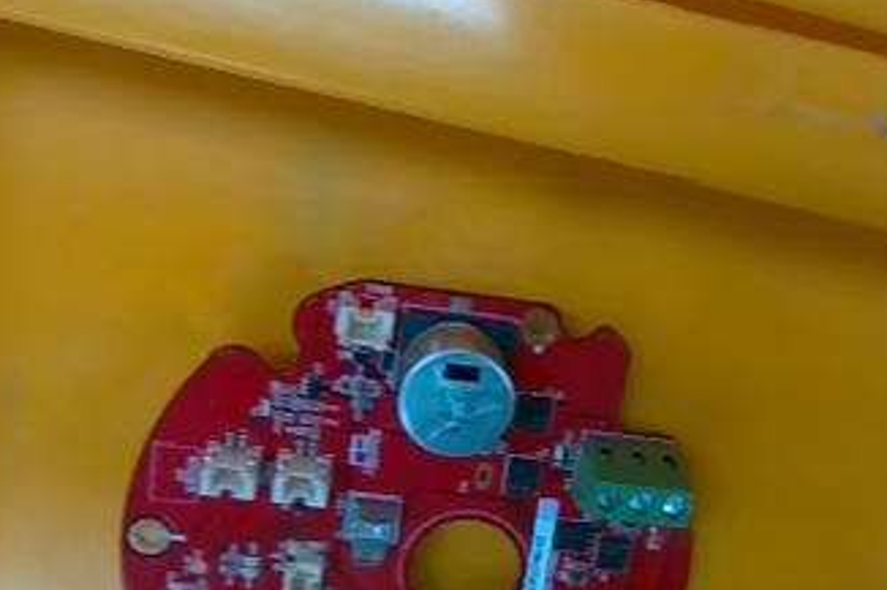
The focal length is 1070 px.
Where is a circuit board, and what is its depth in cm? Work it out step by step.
Location: (270, 547)
Opposite edges: (125, 508), (683, 582)
Size in pixels = sqrt((683 - 125)^2 + (582 - 508)^2) = 563 px
Physical size: about 9.2 cm
Distance = focal length * physical size / size in pixels = 1070 * 9.2 / 563 = 17.5 cm
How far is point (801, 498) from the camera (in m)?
0.18
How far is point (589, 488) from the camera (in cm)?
16.5
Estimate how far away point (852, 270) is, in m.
0.17
